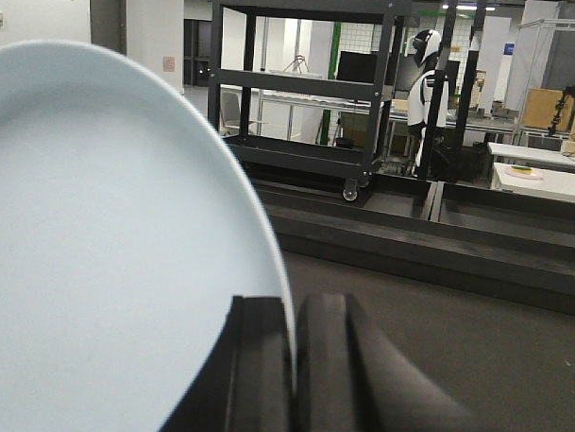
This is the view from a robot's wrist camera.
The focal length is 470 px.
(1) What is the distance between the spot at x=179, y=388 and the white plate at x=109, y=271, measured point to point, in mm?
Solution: The distance from the spot at x=179, y=388 to the white plate at x=109, y=271 is 45 mm.
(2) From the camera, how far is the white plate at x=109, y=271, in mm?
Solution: In camera coordinates, the white plate at x=109, y=271 has a depth of 160 mm.
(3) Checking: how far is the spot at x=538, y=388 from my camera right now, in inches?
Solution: Looking through the camera, the spot at x=538, y=388 is about 26.6 in away.
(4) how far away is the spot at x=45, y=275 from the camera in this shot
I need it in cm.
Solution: From the viewpoint of this photo, the spot at x=45, y=275 is 16.7 cm away.
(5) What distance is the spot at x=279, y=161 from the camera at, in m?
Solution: From the lens, the spot at x=279, y=161 is about 1.715 m away.
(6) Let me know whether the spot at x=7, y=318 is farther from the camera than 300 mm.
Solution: nope
